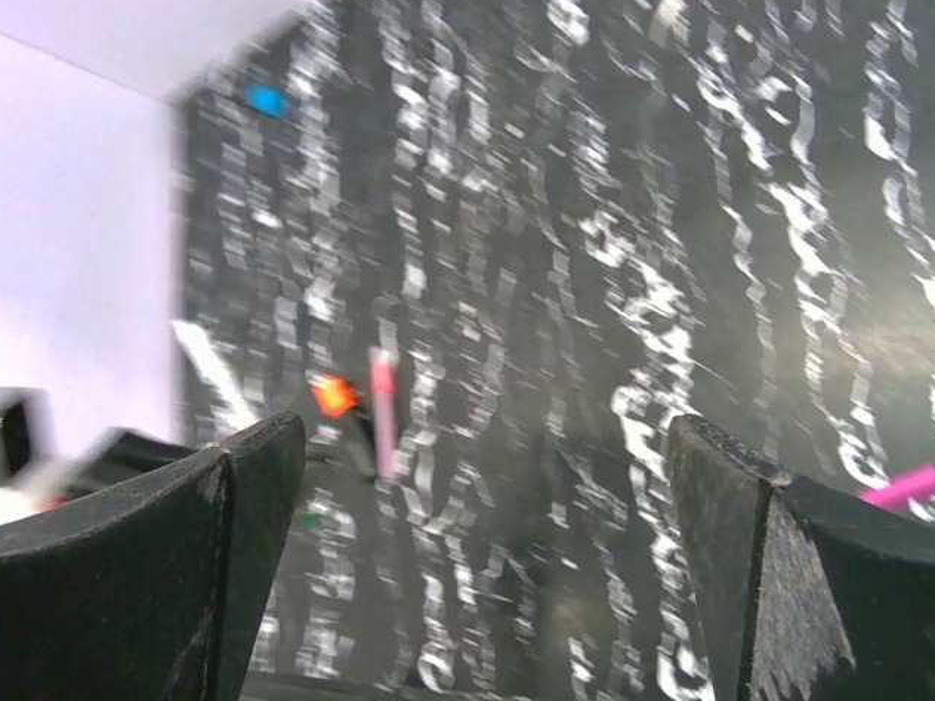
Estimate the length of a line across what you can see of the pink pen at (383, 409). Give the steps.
Real span ≈ 11.8 cm
Edge pixels: (380, 347), (388, 479)
Span in pixels = sqrt((388 - 380)^2 + (479 - 347)^2) = 132 px
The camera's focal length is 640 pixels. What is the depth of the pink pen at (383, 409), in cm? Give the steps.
Depth = focal length * real span / span in pixels = 640 * 11.8 / 132 = 57.2 cm
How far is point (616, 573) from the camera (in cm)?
44.0
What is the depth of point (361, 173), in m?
0.62
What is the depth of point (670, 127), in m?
0.46
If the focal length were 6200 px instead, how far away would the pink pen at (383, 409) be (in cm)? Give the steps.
Depth = focal length * real span / span in pixels = 6200 * 11.8 / 132 = 554.2 cm
